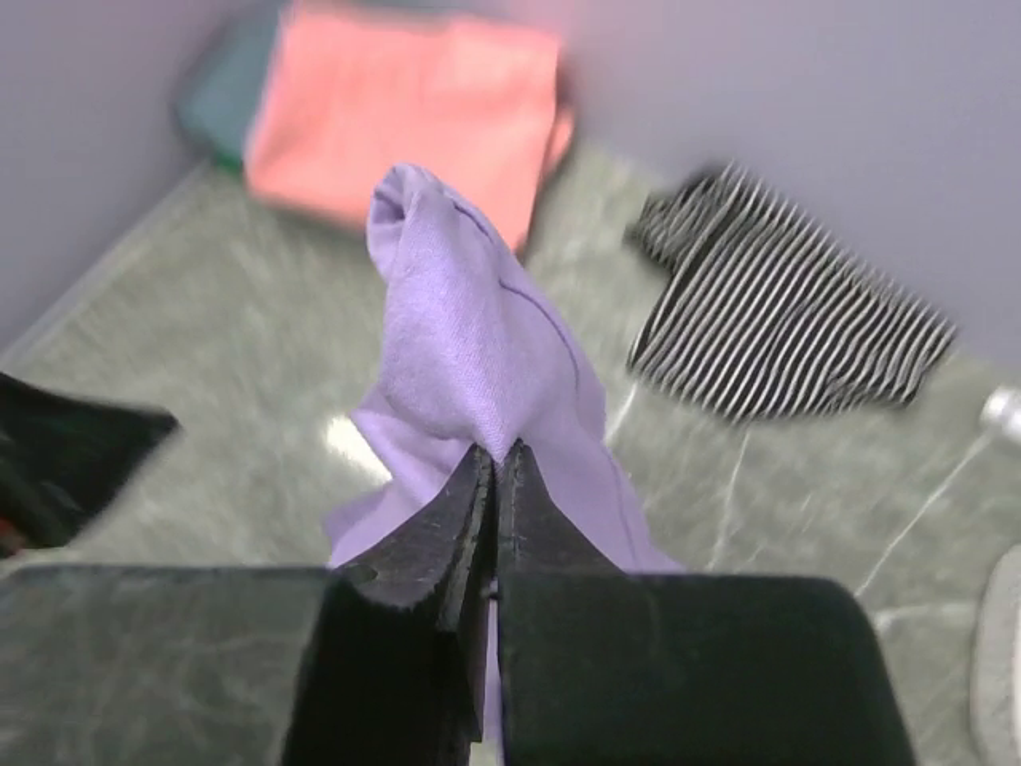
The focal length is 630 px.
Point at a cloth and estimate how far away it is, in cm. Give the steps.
Location: (370, 91)
Endpoints: (263, 103), (569, 142)
Size in pixels = √((569 − 263)² + (142 − 103)²) = 308 px
True size ≈ 27.7 cm
Distance from the camera = focal length × true size / size in pixels = 630 × 27.7 / 308 = 56.7 cm
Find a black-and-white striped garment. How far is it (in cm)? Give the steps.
Location: (771, 323)
Endpoints: (631, 229), (877, 403)
Size in pixels = √((877 − 631)² + (403 − 229)²) = 301 px
True size ≈ 27.3 cm
Distance from the camera = focal length × true size / size in pixels = 630 × 27.3 / 301 = 57.1 cm
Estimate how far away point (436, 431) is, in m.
0.158
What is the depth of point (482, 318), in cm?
14.8
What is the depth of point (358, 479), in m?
0.526
